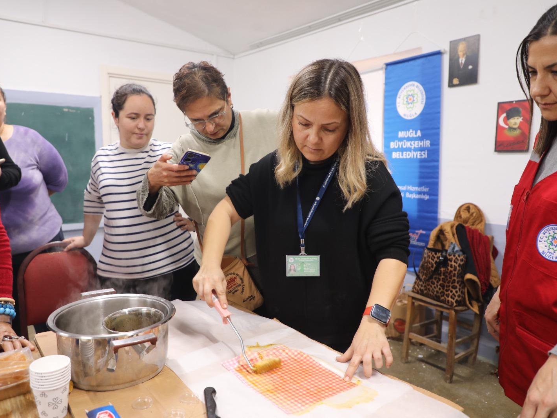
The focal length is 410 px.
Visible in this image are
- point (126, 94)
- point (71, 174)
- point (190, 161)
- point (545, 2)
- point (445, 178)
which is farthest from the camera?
point (71, 174)

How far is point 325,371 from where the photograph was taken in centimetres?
110

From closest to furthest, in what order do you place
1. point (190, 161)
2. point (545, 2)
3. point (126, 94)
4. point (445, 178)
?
point (190, 161), point (126, 94), point (545, 2), point (445, 178)

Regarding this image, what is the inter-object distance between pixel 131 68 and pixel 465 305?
13.9 feet

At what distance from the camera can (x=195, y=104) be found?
66.5 inches

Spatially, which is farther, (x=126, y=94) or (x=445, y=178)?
(x=445, y=178)

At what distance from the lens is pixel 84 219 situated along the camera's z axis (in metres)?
2.34

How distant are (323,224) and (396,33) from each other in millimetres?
2994

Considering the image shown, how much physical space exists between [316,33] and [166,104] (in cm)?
202

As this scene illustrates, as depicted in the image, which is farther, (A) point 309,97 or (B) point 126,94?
(B) point 126,94

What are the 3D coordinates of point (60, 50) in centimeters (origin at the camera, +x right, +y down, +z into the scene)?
(-228, -166, 420)

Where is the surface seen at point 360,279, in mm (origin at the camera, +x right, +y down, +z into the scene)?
(269, 232, 1352)

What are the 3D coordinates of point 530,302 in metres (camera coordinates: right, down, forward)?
(0.72, 0.27, 1.19)

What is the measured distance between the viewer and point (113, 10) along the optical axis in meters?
4.51

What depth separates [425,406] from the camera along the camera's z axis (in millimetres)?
946

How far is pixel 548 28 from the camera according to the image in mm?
1124

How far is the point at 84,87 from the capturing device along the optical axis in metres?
4.40

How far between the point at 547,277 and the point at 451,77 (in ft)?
8.68

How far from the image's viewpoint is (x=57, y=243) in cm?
210

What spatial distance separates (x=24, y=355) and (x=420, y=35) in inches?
142

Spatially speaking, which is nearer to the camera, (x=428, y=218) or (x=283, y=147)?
(x=283, y=147)

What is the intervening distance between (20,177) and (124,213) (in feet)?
2.46

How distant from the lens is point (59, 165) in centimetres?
276
